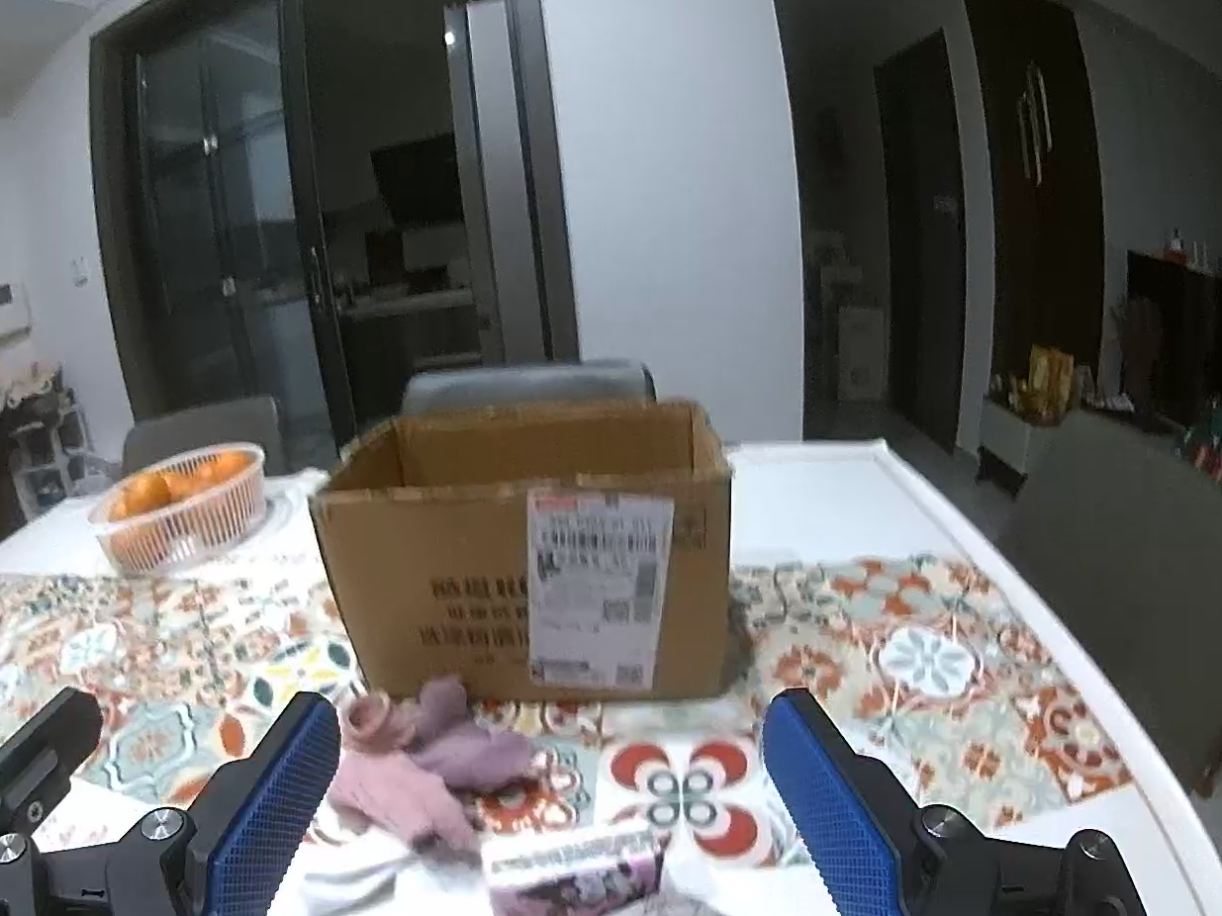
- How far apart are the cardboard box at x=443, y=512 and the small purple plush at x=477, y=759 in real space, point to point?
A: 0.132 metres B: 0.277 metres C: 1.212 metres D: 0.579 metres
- A
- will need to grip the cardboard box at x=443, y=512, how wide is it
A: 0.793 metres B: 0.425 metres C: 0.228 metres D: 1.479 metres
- C
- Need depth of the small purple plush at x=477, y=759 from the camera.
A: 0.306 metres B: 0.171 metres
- A
